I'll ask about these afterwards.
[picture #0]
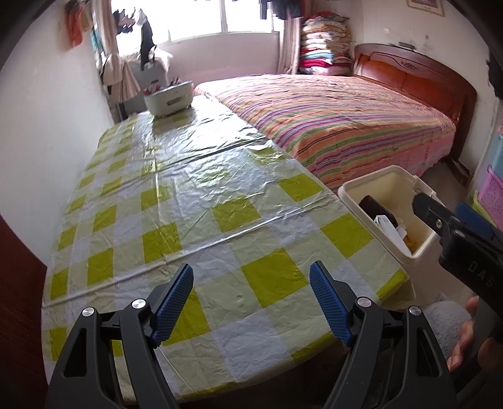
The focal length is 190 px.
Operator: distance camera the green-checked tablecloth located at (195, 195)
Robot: 304 millimeters
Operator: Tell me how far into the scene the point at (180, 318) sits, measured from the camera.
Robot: 171 millimeters
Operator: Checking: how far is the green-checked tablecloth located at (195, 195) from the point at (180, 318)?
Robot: 193 millimeters
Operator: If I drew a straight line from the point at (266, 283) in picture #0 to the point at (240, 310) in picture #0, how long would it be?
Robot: 40 millimeters
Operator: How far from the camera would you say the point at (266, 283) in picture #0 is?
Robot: 195 millimeters
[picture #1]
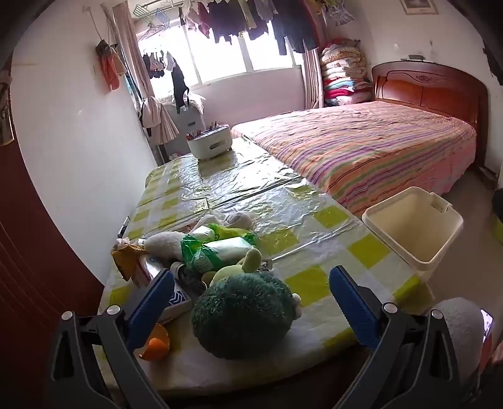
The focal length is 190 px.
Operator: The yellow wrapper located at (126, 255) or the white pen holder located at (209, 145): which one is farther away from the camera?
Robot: the white pen holder
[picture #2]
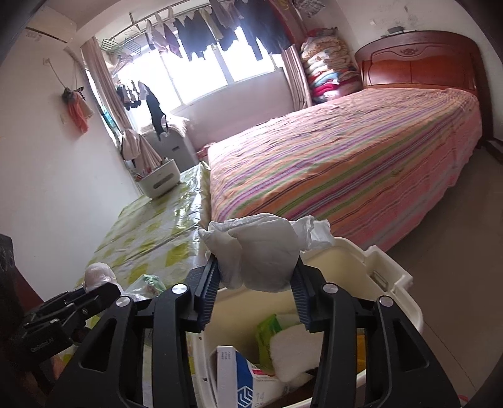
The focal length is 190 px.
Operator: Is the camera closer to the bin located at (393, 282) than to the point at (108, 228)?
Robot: yes
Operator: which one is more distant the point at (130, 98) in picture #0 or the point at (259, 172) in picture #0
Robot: the point at (130, 98) in picture #0
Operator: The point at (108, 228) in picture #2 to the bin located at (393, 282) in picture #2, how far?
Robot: 1371 millimeters
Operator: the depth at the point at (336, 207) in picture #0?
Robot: 263 millimeters
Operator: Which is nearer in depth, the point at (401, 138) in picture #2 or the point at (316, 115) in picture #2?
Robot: the point at (401, 138) in picture #2
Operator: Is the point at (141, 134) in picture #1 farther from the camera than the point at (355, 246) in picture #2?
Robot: yes
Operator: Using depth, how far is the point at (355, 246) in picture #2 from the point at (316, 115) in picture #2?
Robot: 1017 millimeters
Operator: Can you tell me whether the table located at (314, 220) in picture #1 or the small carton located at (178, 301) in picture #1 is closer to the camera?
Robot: the small carton
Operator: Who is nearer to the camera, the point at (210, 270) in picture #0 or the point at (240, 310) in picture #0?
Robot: the point at (240, 310) in picture #0
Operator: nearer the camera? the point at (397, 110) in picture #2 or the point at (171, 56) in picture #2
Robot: the point at (397, 110) in picture #2
